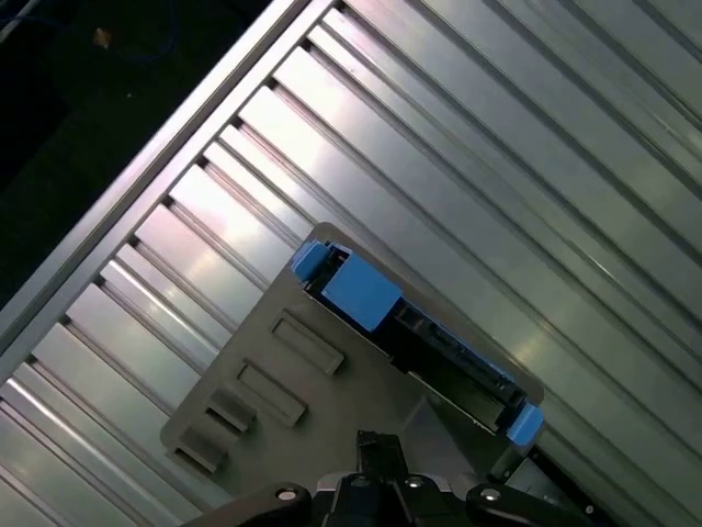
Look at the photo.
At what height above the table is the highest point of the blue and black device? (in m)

0.16

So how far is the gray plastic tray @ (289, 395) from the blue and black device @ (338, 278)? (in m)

0.17

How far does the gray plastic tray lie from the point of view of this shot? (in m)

0.31

